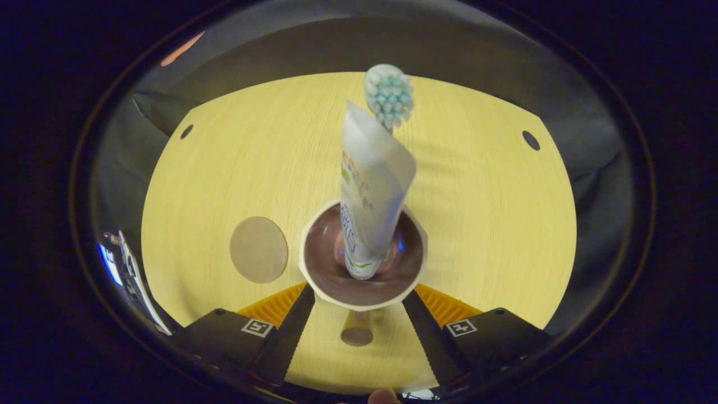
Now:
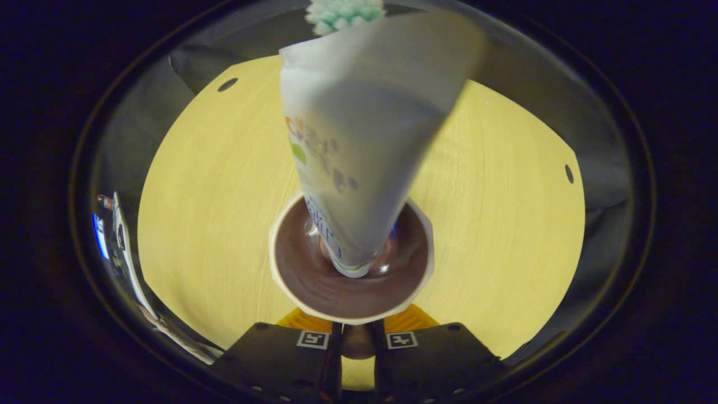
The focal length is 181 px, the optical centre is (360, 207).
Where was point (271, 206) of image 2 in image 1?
[209, 227]
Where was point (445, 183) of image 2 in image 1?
[323, 187]
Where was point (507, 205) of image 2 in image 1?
[413, 194]
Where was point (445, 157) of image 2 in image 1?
[325, 162]
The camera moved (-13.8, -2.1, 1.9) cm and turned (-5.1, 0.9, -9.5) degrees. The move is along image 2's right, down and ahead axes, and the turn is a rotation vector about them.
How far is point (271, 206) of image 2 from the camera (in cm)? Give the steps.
In image 1: (209, 227)
Lens distortion: too large to triangulate
Depth by eye ≈ 18.1 cm
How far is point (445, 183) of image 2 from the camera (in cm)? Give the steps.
In image 1: (323, 187)
Lens distortion: too large to triangulate
Depth by eye ≈ 18.9 cm
